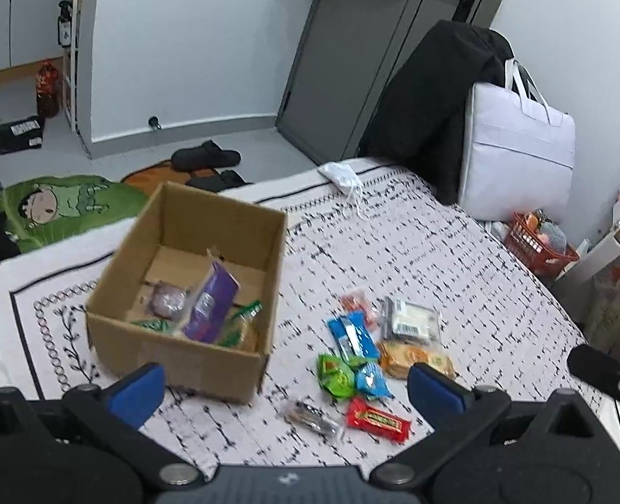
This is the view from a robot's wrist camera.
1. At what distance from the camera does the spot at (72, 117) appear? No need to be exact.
~126 cm
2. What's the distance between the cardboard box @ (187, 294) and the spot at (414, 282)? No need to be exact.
~32 cm
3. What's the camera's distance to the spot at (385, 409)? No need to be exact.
~37 cm
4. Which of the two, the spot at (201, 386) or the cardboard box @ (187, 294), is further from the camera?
the cardboard box @ (187, 294)
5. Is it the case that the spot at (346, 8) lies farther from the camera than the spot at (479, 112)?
yes
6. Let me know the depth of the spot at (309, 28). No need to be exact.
~145 cm
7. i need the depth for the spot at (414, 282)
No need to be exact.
~53 cm
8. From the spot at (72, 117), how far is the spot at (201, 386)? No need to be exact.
~149 cm
